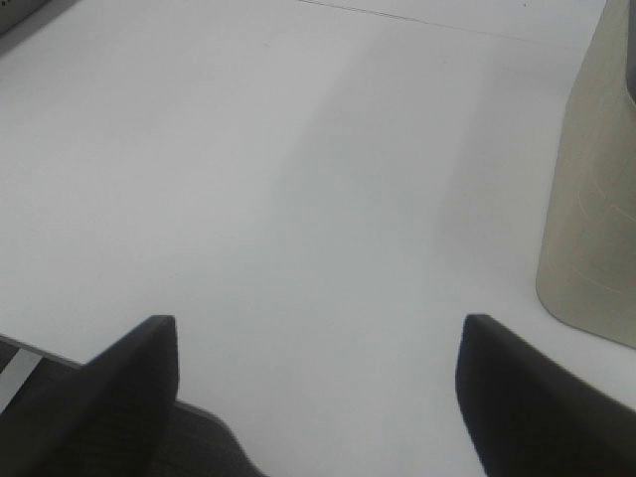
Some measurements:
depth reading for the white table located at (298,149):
51.3cm
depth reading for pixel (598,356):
37.4cm
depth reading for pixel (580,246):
33.6cm
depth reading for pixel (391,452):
33.0cm
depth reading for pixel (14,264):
42.0cm
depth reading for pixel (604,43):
42.3cm
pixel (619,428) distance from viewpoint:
7.2cm
